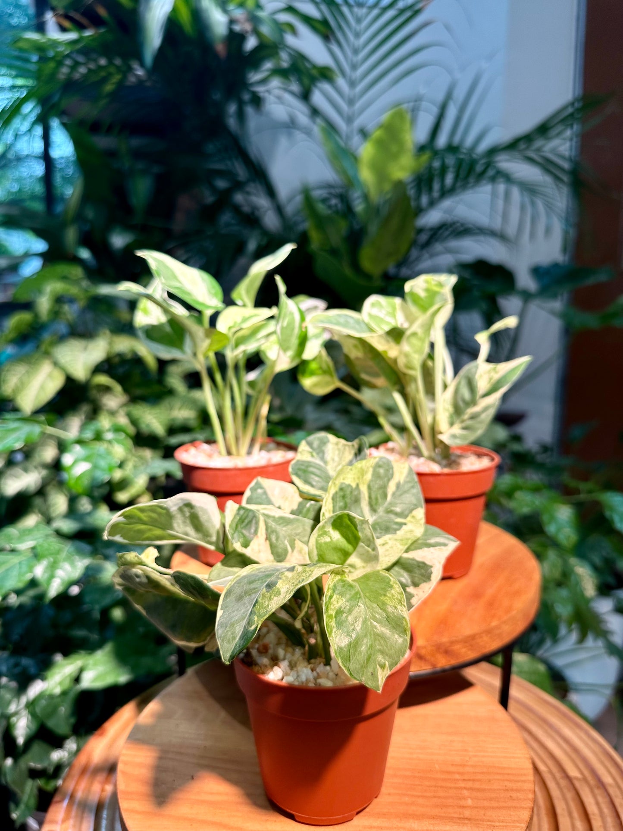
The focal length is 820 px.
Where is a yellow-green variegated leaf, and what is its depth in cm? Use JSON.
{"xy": [367, 625], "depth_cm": 45.2}
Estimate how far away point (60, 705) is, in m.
0.908
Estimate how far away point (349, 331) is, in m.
0.687
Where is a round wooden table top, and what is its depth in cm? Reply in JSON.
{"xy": [478, 605], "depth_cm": 66.3}
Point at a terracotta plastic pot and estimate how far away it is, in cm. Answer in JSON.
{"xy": [322, 742], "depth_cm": 49.4}
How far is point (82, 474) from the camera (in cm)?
88.4
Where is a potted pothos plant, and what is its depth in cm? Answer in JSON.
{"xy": [302, 609], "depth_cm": 51.5}
